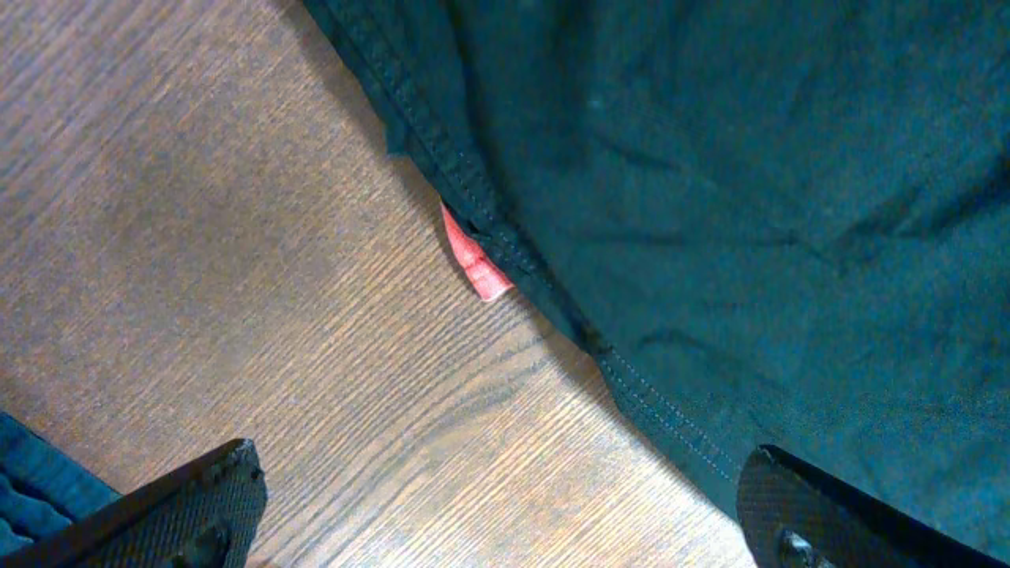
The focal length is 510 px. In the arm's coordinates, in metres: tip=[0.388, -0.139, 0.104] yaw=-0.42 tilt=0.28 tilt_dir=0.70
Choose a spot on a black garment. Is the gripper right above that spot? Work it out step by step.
Black garment: pixel (717, 164)
Spot straight below the gripper: (467, 318)
Error right in the image ≈ 0.100 m
Error up in the image ≈ 0.061 m
Image right, in the arm's axes = (cos(yaw), sin(yaw)) = (cos(-0.42), sin(-0.42)) = (0.913, -0.408)
Image up, in the arm's axes = (-sin(yaw), cos(yaw)) = (0.408, 0.913)
Move = error right × image right + error up × image up = 0.100 × (0.913, -0.408) + 0.061 × (0.408, 0.913) = (0.116, 0.015) m
Goal = tip + move = (0.388, -0.139) + (0.116, 0.015) = (0.504, -0.124) m
Distance to move = √(0.116² + 0.015²) = 0.117 m
Lined up (within 0.02 m)? 0.117 ≥ 0.02, so no
